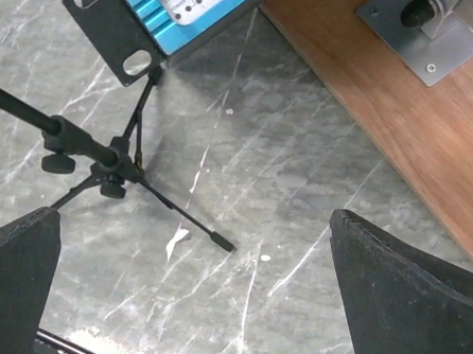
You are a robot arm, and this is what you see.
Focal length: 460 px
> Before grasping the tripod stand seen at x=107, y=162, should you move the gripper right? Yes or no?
No
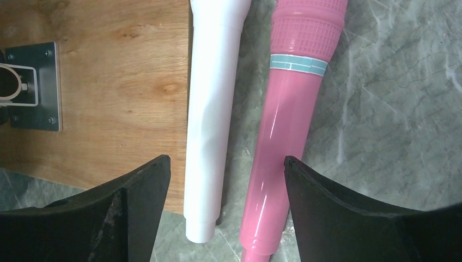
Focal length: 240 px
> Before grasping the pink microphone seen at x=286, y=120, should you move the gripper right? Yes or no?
Yes
